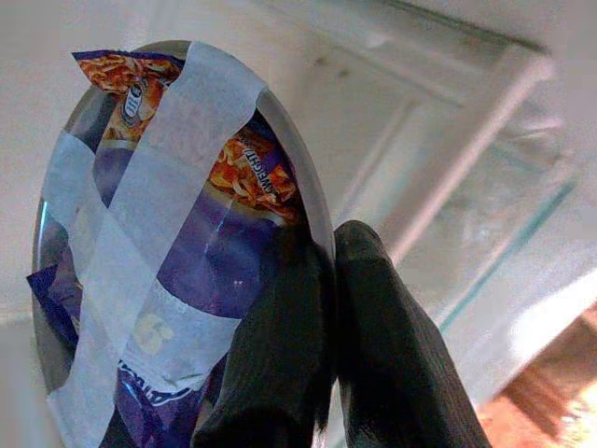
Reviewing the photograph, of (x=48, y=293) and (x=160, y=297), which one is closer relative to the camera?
(x=160, y=297)

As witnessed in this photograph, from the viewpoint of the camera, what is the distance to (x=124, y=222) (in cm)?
12.5

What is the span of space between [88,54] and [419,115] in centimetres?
24.8

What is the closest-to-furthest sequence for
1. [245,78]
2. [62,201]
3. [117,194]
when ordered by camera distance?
[245,78], [117,194], [62,201]

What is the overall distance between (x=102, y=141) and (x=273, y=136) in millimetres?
83

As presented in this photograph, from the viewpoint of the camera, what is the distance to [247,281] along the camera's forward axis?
0.343 ft

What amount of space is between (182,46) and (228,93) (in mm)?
27

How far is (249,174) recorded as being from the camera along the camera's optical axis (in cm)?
10.0

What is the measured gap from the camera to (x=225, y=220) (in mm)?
105

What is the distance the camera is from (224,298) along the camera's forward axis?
0.11 m

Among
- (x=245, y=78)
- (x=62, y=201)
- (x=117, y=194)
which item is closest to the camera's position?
(x=245, y=78)

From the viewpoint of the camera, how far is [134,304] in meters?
0.12

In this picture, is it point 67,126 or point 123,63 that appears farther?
point 67,126

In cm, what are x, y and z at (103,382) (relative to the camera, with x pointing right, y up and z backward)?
(-7.1, -6.0, -13.5)

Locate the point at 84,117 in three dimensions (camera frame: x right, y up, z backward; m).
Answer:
(-0.089, 0.042, -0.156)

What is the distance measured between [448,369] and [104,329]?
119mm

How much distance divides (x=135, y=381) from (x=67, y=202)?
89 mm

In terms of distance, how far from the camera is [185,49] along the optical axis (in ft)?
0.37

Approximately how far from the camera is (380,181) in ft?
1.11

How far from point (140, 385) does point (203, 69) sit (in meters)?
0.10

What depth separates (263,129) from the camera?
0.10m

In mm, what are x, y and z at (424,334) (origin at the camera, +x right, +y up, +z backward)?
(21, -19, -63)
